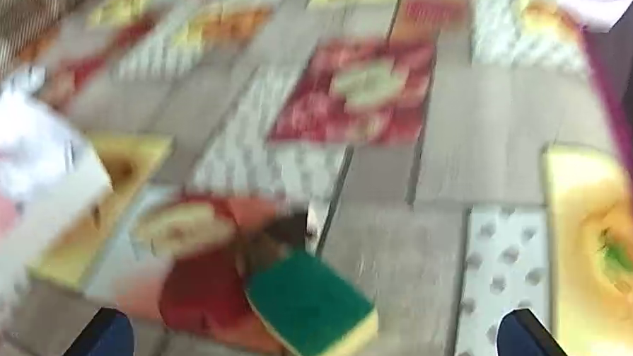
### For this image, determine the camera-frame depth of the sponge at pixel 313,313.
around 0.198 m

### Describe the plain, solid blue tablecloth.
It isn't plain blue; it's patterned with fruit pictures.

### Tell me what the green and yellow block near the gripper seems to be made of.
It seems to be made of soft sponge foam with a green scouring layer on top.

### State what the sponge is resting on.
The patterned tablecloth.

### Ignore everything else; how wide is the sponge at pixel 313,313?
around 0.044 m

